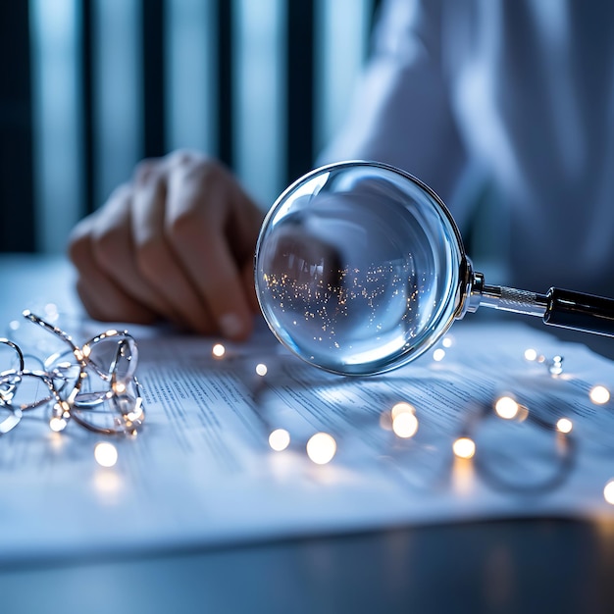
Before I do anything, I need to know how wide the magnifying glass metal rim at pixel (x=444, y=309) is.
Approx. 8 centimetres
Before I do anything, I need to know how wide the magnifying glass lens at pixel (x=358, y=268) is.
Approx. 7 centimetres
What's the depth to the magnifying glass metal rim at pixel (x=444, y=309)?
Approx. 41 centimetres
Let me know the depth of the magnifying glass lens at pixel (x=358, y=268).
Approx. 41 centimetres
